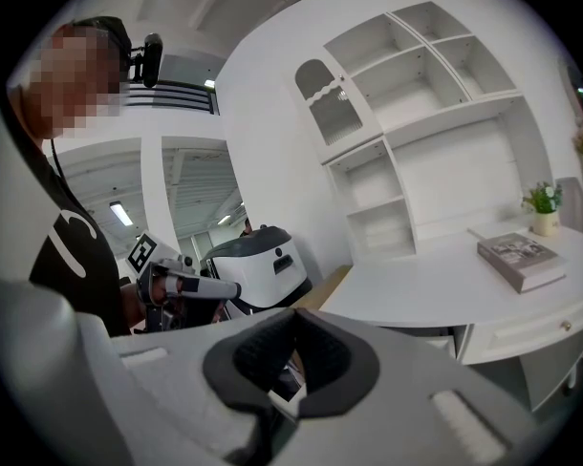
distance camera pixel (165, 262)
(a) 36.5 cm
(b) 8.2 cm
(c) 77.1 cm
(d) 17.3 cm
d
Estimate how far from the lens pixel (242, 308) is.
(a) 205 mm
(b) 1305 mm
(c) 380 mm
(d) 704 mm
d
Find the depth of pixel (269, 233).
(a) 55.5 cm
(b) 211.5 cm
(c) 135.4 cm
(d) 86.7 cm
d
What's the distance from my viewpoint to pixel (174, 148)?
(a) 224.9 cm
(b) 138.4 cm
b
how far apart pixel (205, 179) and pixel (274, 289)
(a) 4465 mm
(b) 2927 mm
b
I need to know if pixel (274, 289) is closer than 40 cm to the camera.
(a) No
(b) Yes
a
